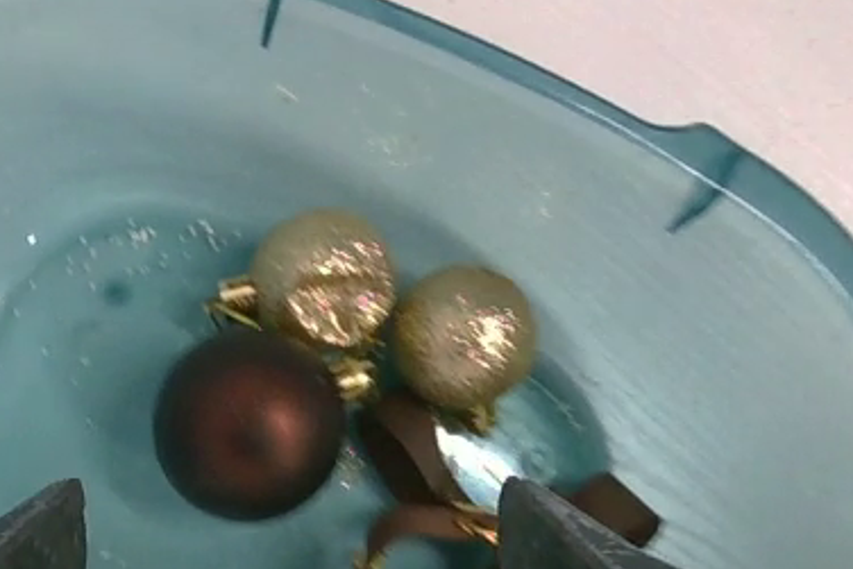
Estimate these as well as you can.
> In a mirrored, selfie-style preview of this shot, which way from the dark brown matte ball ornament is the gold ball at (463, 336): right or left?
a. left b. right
a.
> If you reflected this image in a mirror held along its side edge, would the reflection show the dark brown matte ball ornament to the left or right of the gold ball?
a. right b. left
a.
